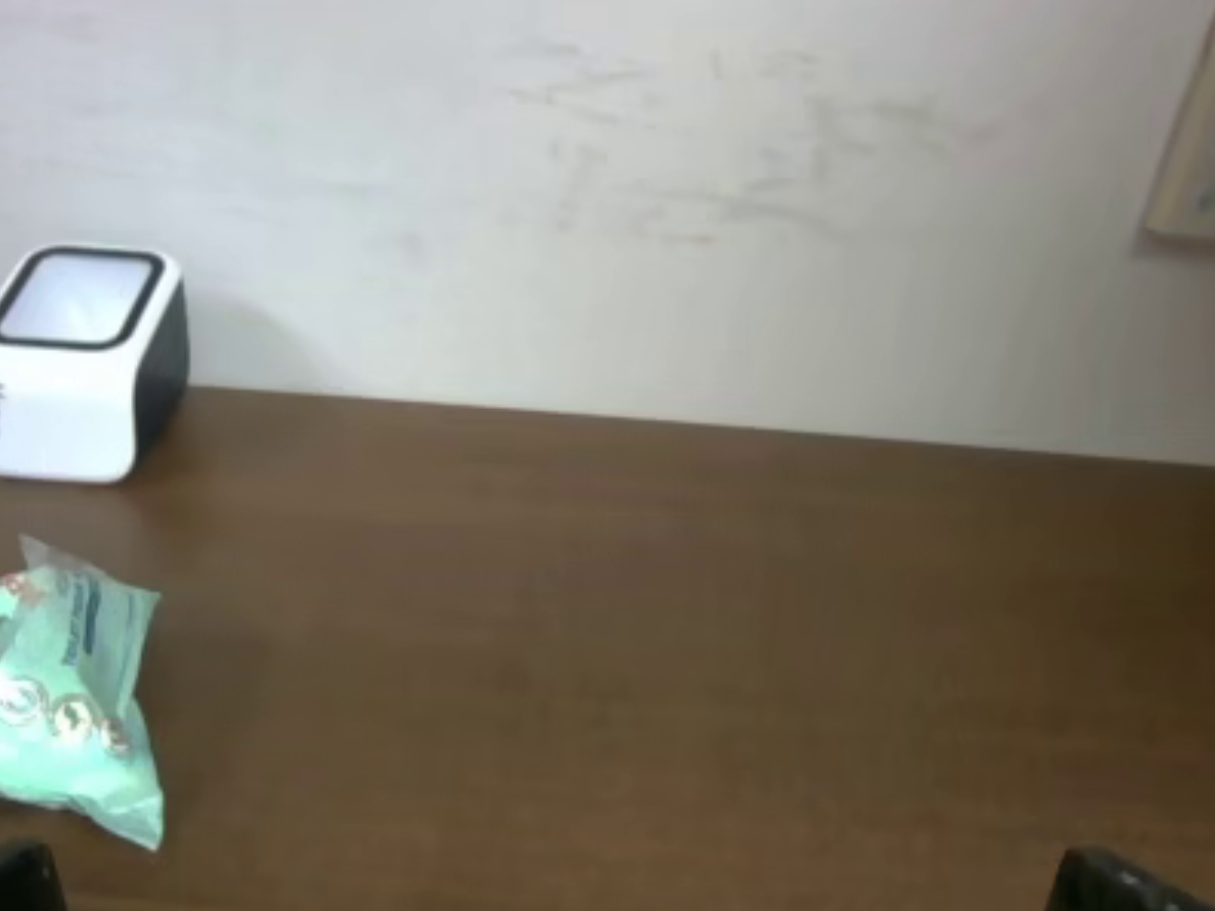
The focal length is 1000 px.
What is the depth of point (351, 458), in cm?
55.0
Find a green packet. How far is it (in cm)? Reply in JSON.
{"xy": [38, 737], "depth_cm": 29.7}
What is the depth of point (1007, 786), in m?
0.360
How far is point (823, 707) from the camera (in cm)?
39.3
